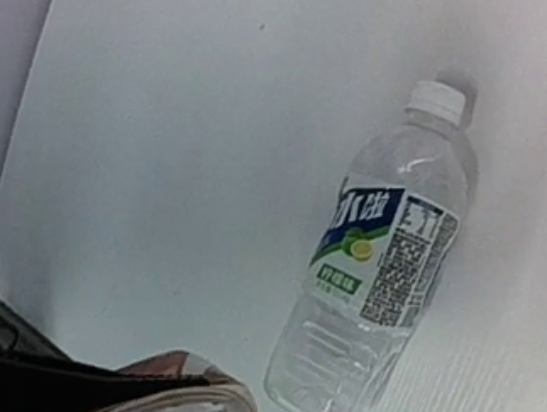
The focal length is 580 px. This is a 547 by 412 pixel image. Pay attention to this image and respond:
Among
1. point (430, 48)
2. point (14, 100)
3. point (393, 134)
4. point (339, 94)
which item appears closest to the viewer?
point (393, 134)

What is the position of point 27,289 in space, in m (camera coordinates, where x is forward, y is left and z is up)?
(0.585, 0.264, -0.086)

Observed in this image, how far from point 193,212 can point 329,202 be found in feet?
0.397

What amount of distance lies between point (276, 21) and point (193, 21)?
91 mm

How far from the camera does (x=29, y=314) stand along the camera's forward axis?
1.891 feet

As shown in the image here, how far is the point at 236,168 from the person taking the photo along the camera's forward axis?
17.17 inches

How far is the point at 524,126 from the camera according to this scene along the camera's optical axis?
0.317 metres

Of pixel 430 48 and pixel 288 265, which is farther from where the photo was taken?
pixel 288 265

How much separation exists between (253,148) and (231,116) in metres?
0.036

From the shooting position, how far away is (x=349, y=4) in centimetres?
39.7

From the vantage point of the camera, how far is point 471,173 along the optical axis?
32.8cm

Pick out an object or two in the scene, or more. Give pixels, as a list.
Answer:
- clear bottle (375, 280)

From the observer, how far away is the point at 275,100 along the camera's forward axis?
424 millimetres

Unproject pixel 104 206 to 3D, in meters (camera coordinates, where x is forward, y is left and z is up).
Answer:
(0.522, 0.156, 0.001)

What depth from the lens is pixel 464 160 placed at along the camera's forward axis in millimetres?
323

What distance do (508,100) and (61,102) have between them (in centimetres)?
45.3

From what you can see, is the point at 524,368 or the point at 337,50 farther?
the point at 337,50

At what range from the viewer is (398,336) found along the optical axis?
0.300 metres
